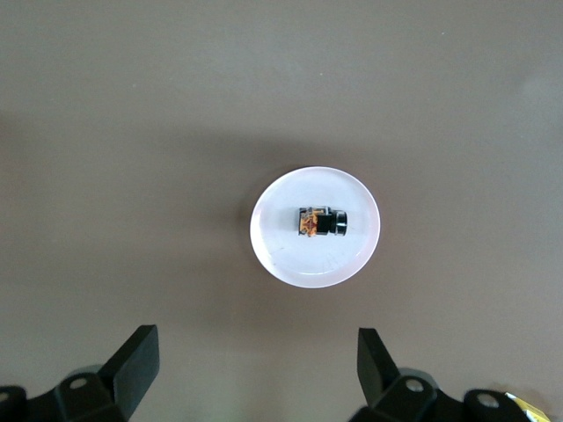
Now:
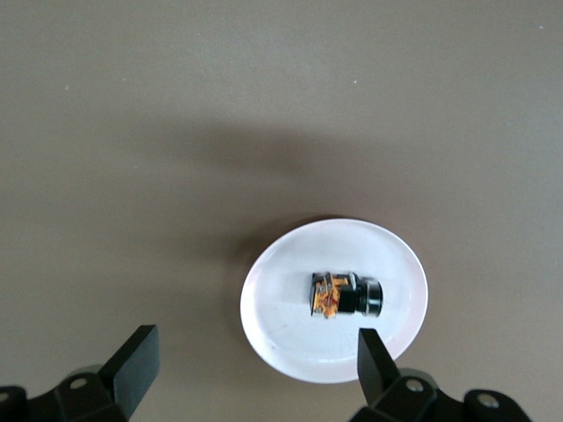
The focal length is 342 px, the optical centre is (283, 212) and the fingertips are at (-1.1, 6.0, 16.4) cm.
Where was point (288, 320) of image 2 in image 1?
[284, 243]
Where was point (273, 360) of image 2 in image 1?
[275, 272]
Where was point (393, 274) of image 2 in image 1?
[356, 208]
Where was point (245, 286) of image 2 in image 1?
[253, 218]
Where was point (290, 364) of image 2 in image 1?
[288, 276]
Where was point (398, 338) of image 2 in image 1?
[362, 255]
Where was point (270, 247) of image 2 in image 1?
[268, 188]
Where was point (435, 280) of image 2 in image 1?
[385, 212]
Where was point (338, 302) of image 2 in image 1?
[316, 224]
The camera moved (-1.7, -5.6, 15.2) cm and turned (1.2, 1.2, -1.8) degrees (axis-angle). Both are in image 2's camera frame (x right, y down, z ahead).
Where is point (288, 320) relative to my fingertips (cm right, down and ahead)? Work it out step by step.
Same point in image 1: (284, 243)
Lens distortion: small
Corrected for the turn = (284, 243) rotated by (-1.2, -1.2, 1.8) degrees = (276, 250)
Disparity in y = 250 - 320 = -70 px
Pixels from centre = 250 - 212 = 38 px
Depth = (focal length × move down - pixels from centre × move ahead) / disparity = (342 × (-5.6) - 38 × 15.2) / (-70) = (-1915.2 - 577.6) / (-70) = -2492.8 / (-70) = 35.6 cm
Right of the camera = (x - centre x) × depth / focal length = (288 - 283) × 35.6 / 342 = 0.5 cm
Down from the camera = (y - centre y) × depth / focal length = (320 - 212) × 35.6 / 342 = 11.2 cm
Offset = (right, down, depth) - fingertips = (0.5, 11.2, 35.6) - (-1.1, 6.0, 16.4) = (1.6, 5.2, 19.2) cm
Is that point where the fingertips would close? no
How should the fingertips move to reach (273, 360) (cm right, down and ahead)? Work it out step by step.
Same point in image 1: (275, 272)
Lens distortion: small
Corrected for the turn = (275, 272) rotated by (-1.2, -1.2, 1.8) degrees = (266, 279)
Disparity in y = 279 - 360 = -81 px
Pixels from centre = 279 - 212 = 67 px
Depth = (focal length × move down - pixels from centre × move ahead) / disparity = (342 × (-5.6) - 67 × 15.2) / (-81) = (-1915.2 - 1018.4) / (-81) = -2933.6 / (-81) = 36.2 cm
Right of the camera = (x - centre x) × depth / focal length = (273 - 283) × 36.2 / 342 = -1.1 cm
Down from the camera = (y - centre y) × depth / focal length = (360 - 212) × 36.2 / 342 = 15.7 cm
Offset = (right, down, depth) - fingertips = (-1.1, 15.7, 36.2) - (-1.1, 6.0, 16.4) = (0.0, 9.7, 19.8) cm
Is that point where the fingertips would close? no
